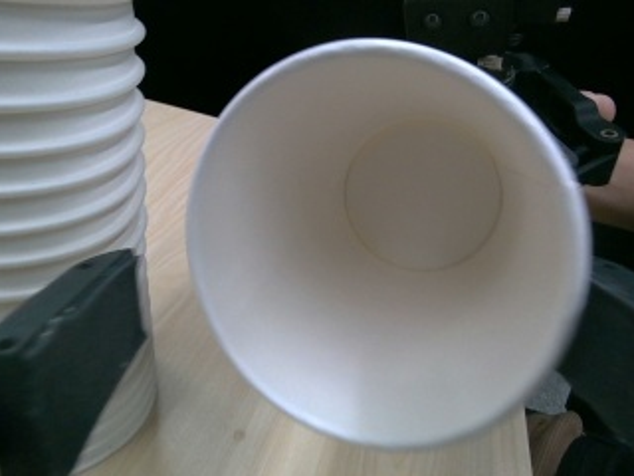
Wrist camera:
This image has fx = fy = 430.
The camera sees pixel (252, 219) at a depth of 115mm.
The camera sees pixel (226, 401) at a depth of 233mm.
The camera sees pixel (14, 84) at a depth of 101mm.
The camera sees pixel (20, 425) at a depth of 59mm.
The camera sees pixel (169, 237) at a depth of 344mm.
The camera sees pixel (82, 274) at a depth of 80mm.
